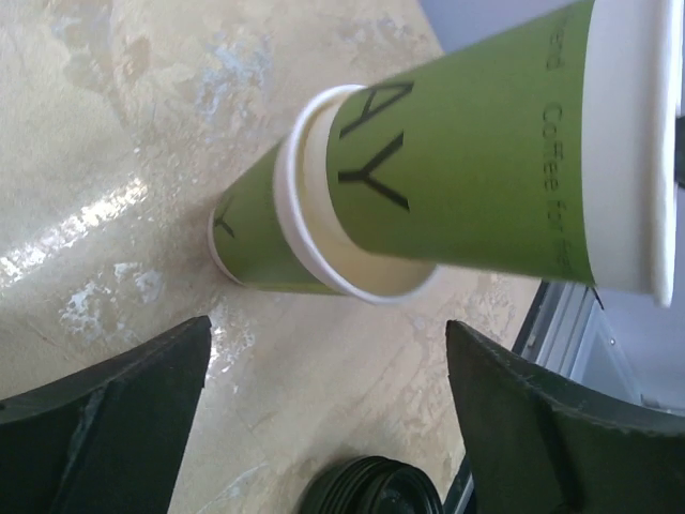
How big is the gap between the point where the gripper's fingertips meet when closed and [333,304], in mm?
135

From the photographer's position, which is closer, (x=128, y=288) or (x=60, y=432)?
(x=60, y=432)

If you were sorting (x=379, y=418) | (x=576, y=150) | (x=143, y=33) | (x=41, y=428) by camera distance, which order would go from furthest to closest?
(x=379, y=418) > (x=143, y=33) > (x=576, y=150) > (x=41, y=428)

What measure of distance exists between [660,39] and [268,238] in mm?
133

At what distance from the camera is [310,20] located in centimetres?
30.0

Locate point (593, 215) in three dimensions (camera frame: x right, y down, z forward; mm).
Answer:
(52, -10, 89)

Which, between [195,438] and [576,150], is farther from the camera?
[195,438]

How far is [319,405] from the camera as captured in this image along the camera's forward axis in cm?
26.6

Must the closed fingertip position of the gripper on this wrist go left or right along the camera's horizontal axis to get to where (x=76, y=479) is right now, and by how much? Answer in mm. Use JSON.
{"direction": "left", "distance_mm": 41}

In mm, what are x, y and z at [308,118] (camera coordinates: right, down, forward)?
(-15, -51, 149)

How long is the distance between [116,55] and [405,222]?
0.617 feet

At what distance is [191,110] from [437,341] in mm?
250

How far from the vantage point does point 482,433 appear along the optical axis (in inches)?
4.33

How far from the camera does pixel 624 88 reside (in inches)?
3.18

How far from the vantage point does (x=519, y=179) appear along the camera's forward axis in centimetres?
9.6

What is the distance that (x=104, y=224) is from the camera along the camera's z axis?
0.656 ft

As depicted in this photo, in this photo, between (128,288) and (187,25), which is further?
(187,25)

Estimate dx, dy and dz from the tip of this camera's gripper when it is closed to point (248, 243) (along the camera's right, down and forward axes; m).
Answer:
(-0.036, -0.032, 0.037)

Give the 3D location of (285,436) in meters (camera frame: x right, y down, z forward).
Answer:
(-0.038, 0.105, 0.248)

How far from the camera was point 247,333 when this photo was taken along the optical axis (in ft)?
0.790

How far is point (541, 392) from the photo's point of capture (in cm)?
8.4

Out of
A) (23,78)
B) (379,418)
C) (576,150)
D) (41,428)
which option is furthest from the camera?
(379,418)

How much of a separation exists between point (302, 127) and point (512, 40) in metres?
0.073

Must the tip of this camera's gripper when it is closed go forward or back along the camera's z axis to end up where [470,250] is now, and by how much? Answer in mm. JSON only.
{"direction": "back", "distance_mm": 34}

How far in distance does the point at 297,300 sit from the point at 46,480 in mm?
198

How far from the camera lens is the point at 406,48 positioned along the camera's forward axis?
36.8 cm
